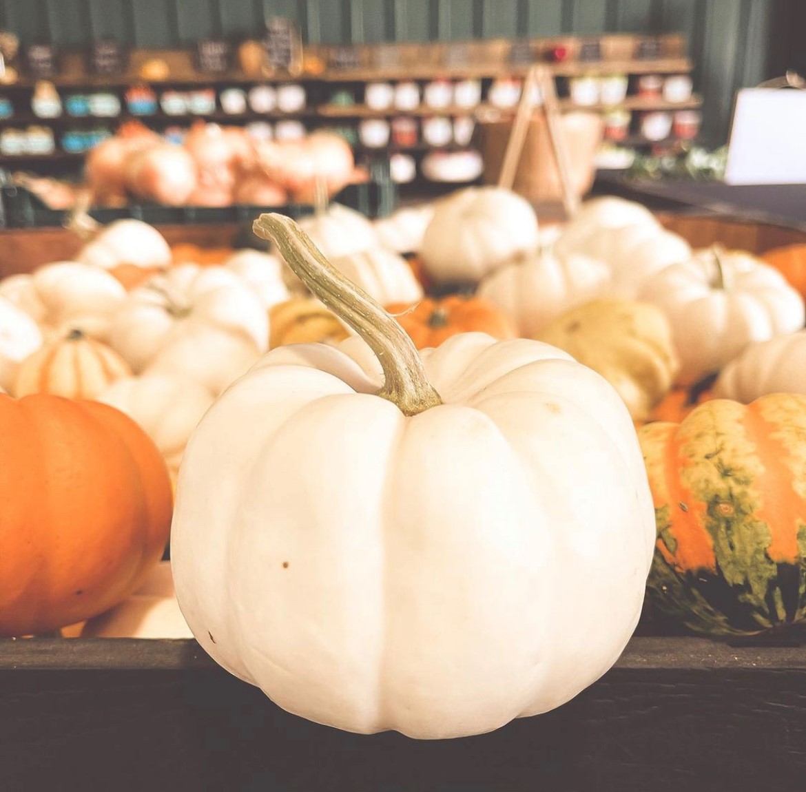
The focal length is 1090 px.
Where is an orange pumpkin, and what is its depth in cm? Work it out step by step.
Pixel: (450, 320)
Edge pixels: (386, 308), (512, 321)
Size in the image = √((512 - 386)² + (321 - 308)²) = 127 px
Physical size ≈ 8.2 cm
Depth = focal length × physical size / size in the image = 1090 × 8.2 / 127 = 70.4 cm
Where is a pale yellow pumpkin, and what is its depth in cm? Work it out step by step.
Pixel: (621, 348)
Edge pixels: (565, 313), (671, 383)
Size in the image = √((671 - 565)² + (383 - 313)²) = 127 px
Physical size ≈ 7.6 cm
Depth = focal length × physical size / size in the image = 1090 × 7.6 / 127 = 65.2 cm
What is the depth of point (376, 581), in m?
0.415
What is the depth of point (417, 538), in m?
0.412
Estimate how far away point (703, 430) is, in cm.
51.0
